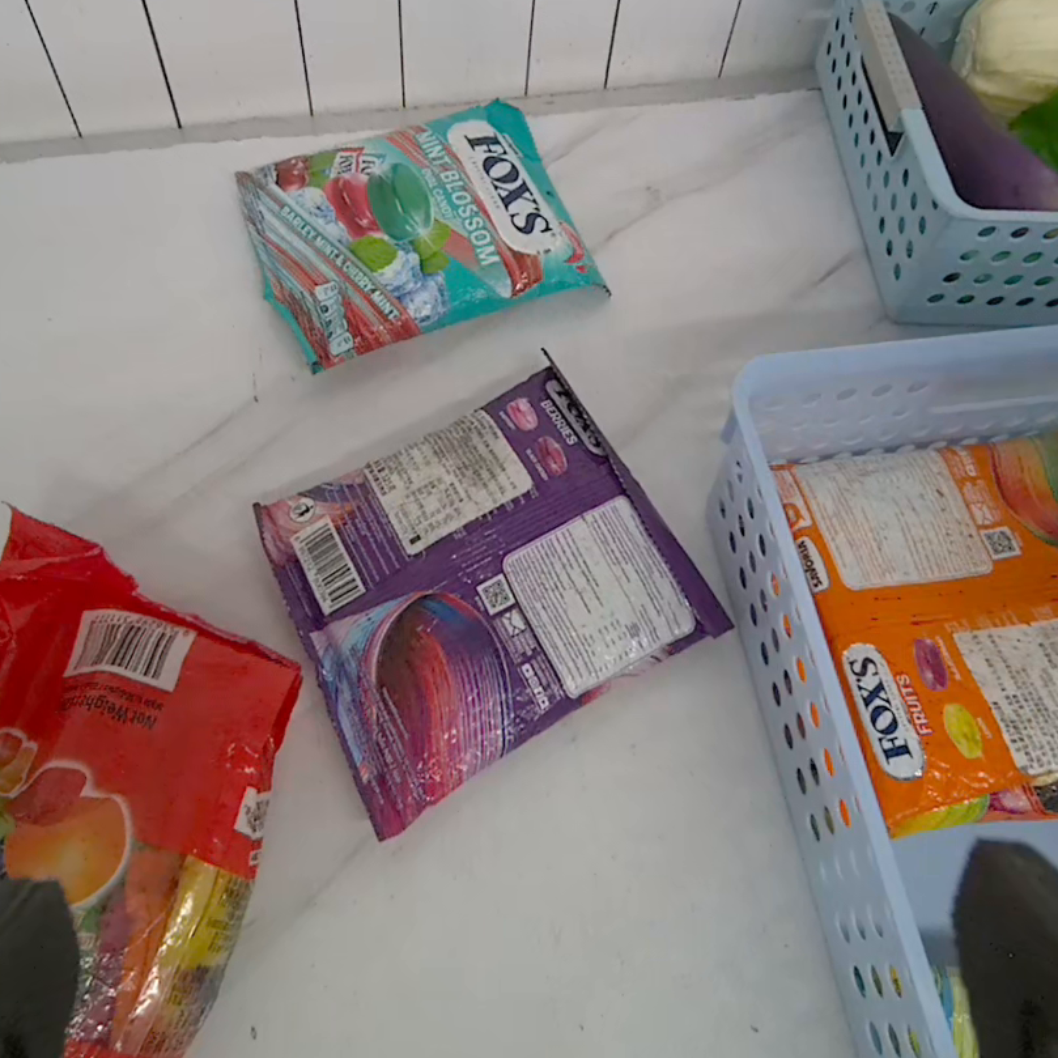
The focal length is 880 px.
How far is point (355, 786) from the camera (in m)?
0.31
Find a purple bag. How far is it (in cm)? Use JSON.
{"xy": [484, 576], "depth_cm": 34.5}
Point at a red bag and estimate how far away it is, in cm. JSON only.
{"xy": [58, 744], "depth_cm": 28.1}
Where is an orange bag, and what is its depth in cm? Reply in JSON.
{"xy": [1042, 674], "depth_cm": 31.5}
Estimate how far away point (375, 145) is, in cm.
46.2
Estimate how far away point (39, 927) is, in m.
0.10
